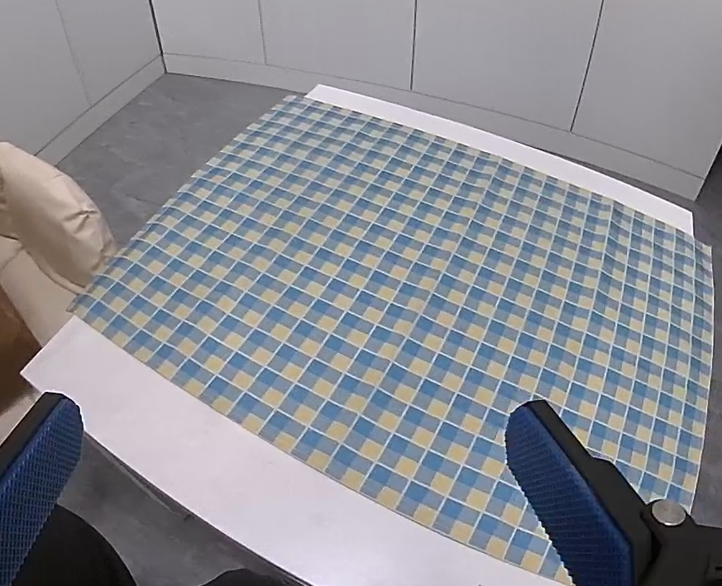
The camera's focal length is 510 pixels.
Calculate the distance from the cloth at (413, 296) to point (593, 342).
A: 174 millimetres
B: 313 millimetres
Answer: A
Which is the closer of the two, point (639, 408) or point (619, 62)?
A: point (639, 408)
B: point (619, 62)
Answer: A
Between point (121, 185) and the cloth at (413, 296), which is nearer the lens?
A: the cloth at (413, 296)
B: point (121, 185)
Answer: A
Find the depth of point (186, 47).
A: 1512 millimetres
B: 961 millimetres
C: 611 millimetres
Answer: A
Find the distance between point (132, 8) and the camera.
A: 2339 millimetres
B: 1335 millimetres
Answer: B
For this image, determine the depth of point (593, 342).
A: 613 millimetres
B: 432 millimetres
C: 868 millimetres
D: 1231 millimetres
Answer: B
What's the depth to point (227, 300)?
A: 720 millimetres
B: 1154 millimetres
C: 449 millimetres
D: 280 millimetres
Answer: C
What's the length of the vector from point (227, 300) to point (132, 8)?
A: 1413 millimetres
B: 2543 millimetres
Answer: A
